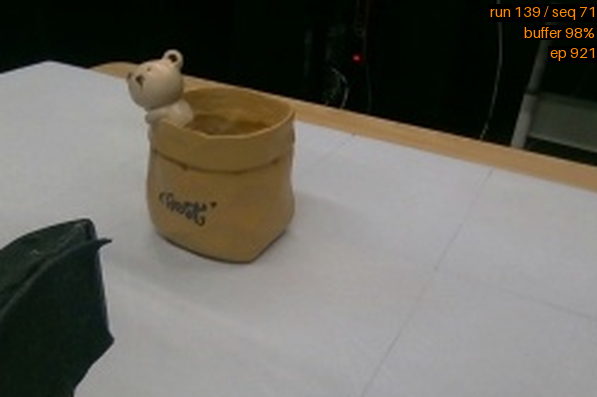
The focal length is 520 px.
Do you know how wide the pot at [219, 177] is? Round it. Approx. 3 in
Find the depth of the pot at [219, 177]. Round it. Approx. 10 in
